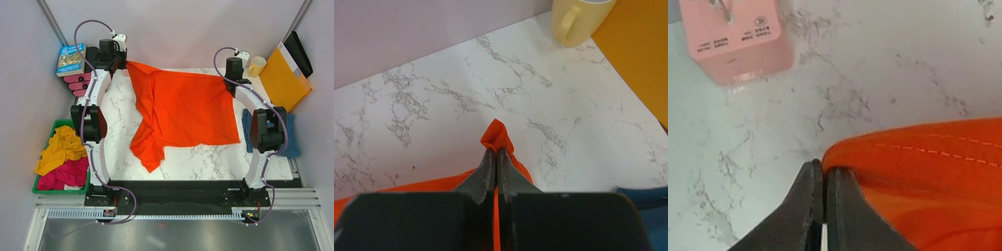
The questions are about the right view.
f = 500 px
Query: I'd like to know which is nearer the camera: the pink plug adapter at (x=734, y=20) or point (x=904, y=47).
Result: the pink plug adapter at (x=734, y=20)
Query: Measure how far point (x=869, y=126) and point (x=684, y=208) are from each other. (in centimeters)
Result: approx. 14.4 cm
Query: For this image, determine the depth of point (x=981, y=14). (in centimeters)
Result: approx. 36.6 cm
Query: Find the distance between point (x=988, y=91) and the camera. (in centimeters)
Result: approx. 35.7 cm
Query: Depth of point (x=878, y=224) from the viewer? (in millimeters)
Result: approx. 97 mm
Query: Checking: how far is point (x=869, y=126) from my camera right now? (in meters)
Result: approx. 0.356 m
